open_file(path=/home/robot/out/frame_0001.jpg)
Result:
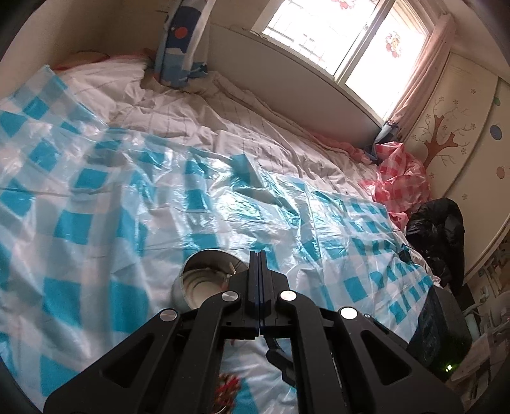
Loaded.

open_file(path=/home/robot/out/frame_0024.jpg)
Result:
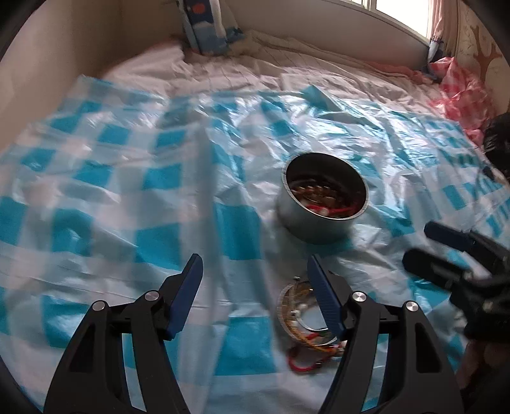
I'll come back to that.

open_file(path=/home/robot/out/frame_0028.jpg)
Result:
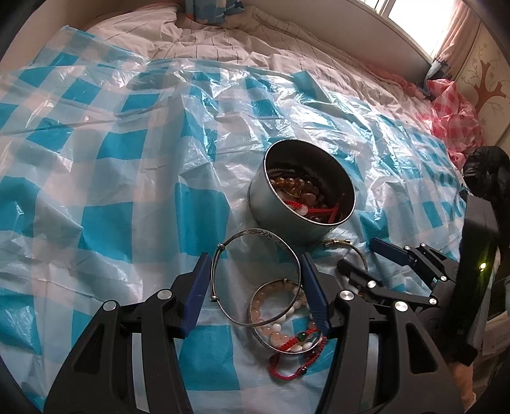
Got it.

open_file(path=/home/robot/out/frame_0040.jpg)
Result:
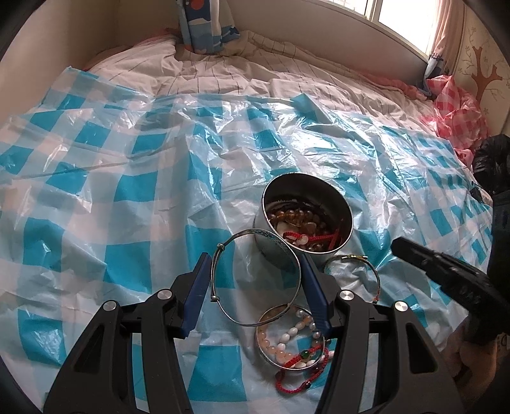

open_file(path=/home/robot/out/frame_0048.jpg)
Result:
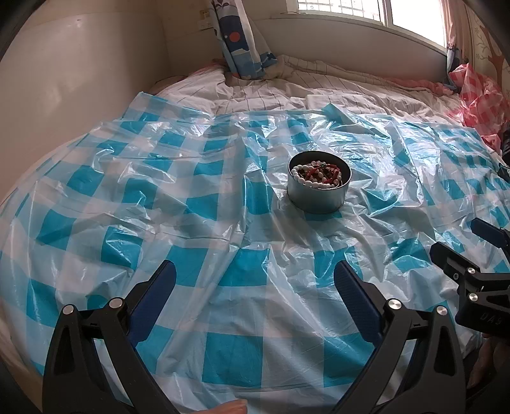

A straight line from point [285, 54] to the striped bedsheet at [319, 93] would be 17.5 in long.
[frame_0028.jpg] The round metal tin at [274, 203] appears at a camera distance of 6.1 in.
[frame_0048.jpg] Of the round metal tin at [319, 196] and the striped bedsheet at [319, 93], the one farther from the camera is the striped bedsheet.
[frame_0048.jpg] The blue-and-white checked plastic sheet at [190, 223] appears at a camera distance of 10.7 in.
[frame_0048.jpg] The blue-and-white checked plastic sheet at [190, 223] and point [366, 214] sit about 10.2 in from each other.
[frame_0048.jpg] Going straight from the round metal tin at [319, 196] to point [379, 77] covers 45.5 in.
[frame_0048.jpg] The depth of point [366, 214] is 10.2 in.
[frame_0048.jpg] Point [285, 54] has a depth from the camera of 33.0 in.
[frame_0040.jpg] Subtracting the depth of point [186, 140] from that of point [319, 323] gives -7.2 in.
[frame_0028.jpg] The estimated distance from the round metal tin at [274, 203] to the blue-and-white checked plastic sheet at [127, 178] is 5.6 in.
